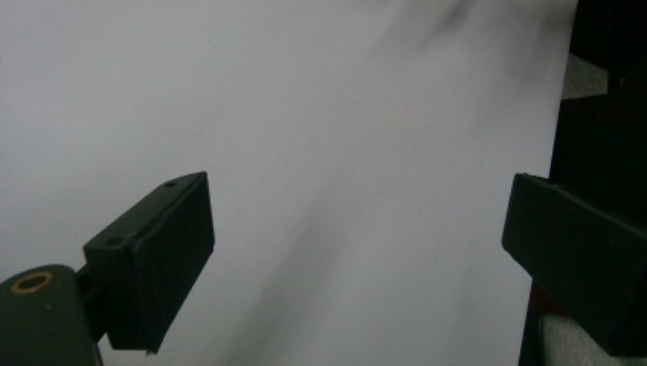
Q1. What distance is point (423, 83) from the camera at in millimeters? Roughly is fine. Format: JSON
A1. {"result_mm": 246}

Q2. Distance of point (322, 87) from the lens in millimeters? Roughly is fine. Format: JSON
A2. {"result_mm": 228}

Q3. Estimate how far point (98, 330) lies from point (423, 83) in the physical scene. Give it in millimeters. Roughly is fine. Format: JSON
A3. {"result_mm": 241}

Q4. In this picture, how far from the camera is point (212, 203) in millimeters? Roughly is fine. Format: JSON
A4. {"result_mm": 174}

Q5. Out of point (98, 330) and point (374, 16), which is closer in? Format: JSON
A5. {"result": "point (98, 330)"}

